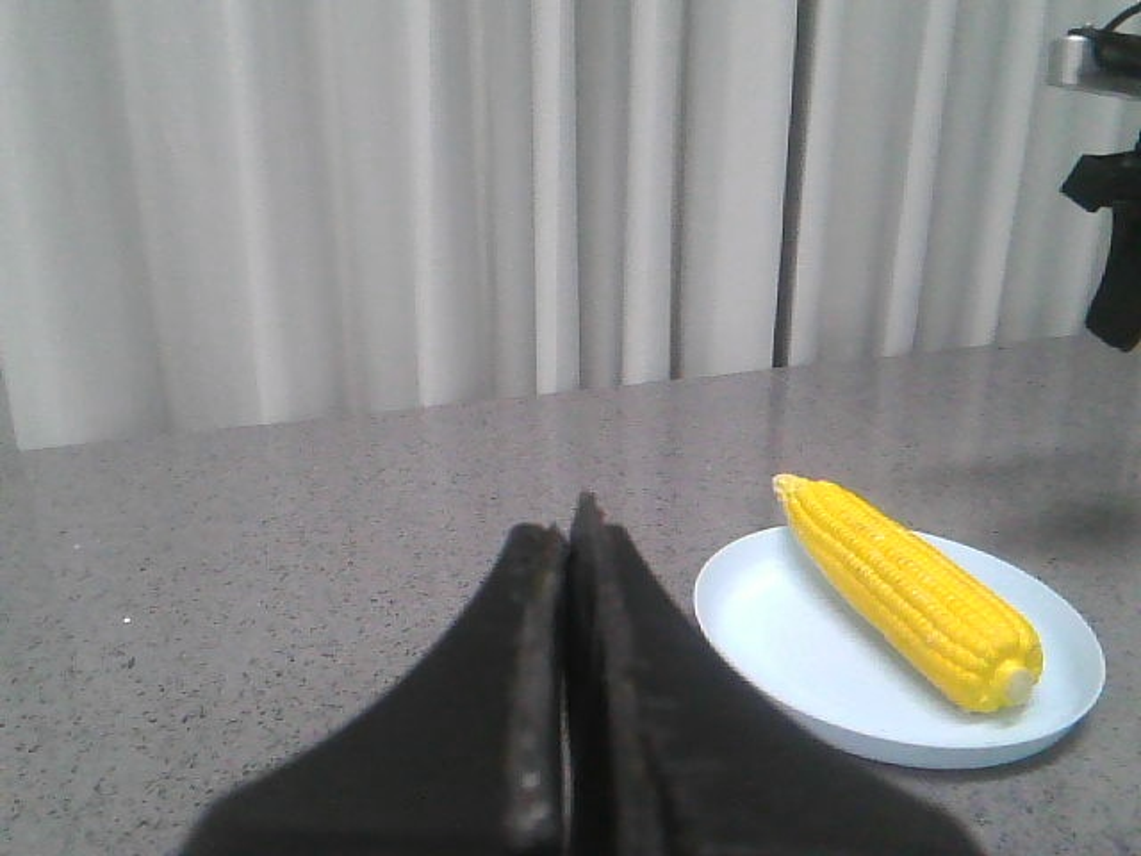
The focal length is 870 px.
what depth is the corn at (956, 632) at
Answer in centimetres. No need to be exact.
Roughly 38 centimetres

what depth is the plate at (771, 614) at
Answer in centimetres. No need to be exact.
Roughly 45 centimetres

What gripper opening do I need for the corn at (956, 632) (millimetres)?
Roughly 47 millimetres

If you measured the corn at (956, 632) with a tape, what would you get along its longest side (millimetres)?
Roughly 178 millimetres

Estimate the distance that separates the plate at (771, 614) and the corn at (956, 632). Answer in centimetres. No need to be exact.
Roughly 10 centimetres

